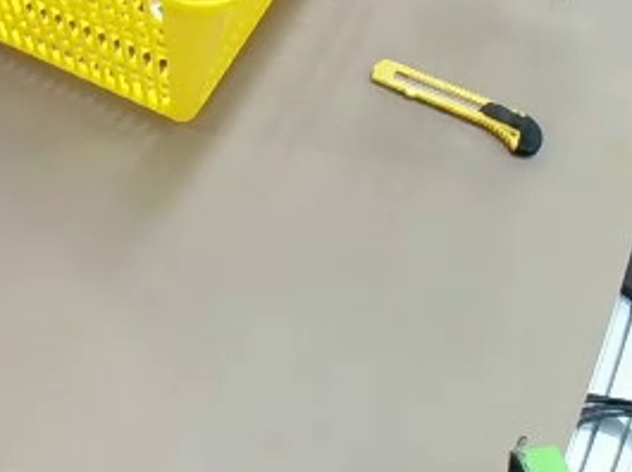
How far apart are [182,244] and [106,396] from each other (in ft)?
0.393

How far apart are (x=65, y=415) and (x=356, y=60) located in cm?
35.7

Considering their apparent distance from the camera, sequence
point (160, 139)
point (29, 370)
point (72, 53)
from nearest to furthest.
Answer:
1. point (29, 370)
2. point (72, 53)
3. point (160, 139)

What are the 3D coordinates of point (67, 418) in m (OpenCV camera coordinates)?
(-0.155, 0.116, 0.521)

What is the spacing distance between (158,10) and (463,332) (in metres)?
0.297

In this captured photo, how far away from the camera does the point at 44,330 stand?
544mm

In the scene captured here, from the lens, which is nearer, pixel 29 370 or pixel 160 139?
pixel 29 370

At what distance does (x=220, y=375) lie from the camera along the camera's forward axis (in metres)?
0.552

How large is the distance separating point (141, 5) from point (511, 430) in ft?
1.194

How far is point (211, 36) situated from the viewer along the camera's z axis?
1.694 feet

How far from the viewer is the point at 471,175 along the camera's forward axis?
0.654 metres

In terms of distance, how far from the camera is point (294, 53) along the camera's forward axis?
0.679 meters

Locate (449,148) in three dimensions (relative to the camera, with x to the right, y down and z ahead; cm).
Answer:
(10.4, -6.7, 66.1)

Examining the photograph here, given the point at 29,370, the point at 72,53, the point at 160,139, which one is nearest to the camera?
the point at 29,370

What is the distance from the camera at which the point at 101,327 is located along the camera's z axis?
0.552m

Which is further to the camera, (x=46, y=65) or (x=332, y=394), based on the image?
(x=46, y=65)

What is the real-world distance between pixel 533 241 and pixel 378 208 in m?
0.121

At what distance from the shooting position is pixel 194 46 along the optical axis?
1.691 feet

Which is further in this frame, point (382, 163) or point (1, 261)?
point (382, 163)

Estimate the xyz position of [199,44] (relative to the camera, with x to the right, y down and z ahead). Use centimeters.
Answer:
(-7.0, -11.7, 51.3)

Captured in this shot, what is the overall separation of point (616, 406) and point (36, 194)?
51.1 centimetres

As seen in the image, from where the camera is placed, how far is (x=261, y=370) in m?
0.558

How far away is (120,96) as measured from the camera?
63.5 cm
